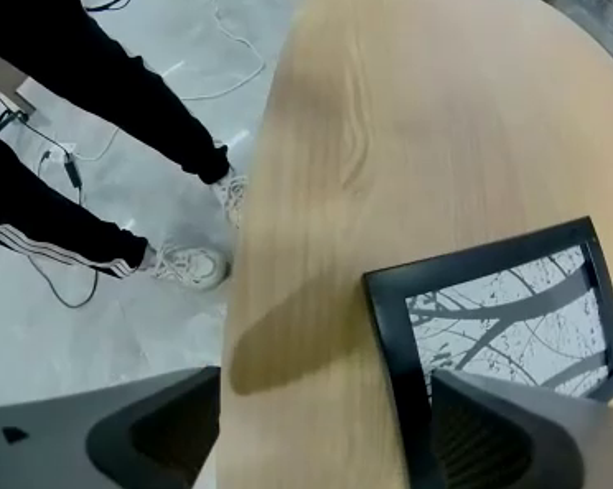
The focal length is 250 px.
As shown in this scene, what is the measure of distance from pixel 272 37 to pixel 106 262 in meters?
1.02

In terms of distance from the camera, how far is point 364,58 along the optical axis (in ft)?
0.55

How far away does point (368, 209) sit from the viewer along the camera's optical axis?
0.434 ft

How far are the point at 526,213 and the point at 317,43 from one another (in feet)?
0.68

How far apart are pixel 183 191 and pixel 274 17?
0.92 meters

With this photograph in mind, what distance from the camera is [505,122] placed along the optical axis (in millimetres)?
141

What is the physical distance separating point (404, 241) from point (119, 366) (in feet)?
2.77

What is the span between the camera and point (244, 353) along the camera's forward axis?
0.397 ft

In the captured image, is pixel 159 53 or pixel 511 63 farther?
pixel 159 53

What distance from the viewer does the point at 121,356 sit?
1.968 feet

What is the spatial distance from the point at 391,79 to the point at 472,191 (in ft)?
0.34

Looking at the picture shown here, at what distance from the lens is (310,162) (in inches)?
5.67

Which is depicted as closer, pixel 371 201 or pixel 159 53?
pixel 371 201

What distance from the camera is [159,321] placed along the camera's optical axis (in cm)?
61.5

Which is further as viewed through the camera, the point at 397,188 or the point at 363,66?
the point at 363,66

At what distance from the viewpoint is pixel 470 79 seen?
154mm

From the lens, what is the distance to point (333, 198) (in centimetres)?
13.6

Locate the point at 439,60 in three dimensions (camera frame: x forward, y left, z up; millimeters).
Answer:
(162, -108, 154)

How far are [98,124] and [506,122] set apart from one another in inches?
51.94

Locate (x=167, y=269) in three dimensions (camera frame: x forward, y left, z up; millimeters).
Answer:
(553, 334, -59)

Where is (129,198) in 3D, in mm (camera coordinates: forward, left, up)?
(723, 587, 153)

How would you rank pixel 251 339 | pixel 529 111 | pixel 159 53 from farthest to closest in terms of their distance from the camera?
pixel 159 53 > pixel 529 111 > pixel 251 339

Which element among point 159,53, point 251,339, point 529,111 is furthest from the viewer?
point 159,53
